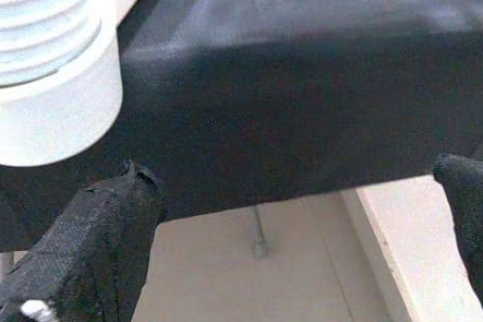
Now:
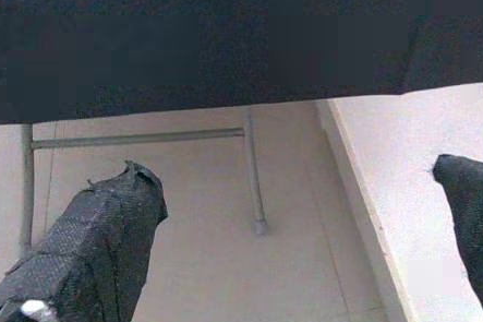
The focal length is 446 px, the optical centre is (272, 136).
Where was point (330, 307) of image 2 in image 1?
out of view
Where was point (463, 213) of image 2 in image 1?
on the gripper
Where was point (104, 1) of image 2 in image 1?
hidden
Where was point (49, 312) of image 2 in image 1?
on the gripper
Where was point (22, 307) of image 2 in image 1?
on the gripper
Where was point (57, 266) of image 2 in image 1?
on the gripper
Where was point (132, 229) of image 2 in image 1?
on the gripper
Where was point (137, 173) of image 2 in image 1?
on the gripper
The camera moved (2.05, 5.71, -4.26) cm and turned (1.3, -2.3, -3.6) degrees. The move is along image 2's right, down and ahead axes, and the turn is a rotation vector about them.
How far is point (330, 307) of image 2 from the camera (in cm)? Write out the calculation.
Same point in image 1: out of view, so can't triangulate
Depth by eye ≈ 91.1 cm
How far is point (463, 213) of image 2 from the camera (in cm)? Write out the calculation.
Same point in image 1: it moves with the camera, so can't triangulate
Depth by eye ≈ 9.4 cm
